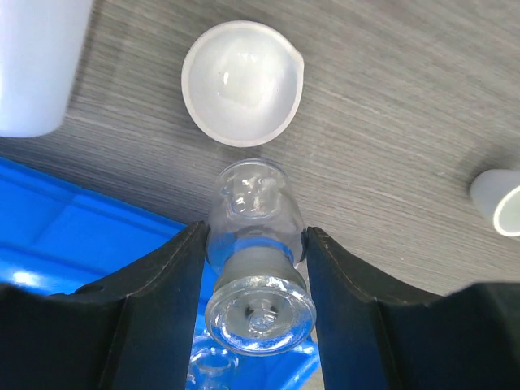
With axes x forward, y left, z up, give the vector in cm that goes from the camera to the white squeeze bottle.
[13.1, 9.1, 6.8]
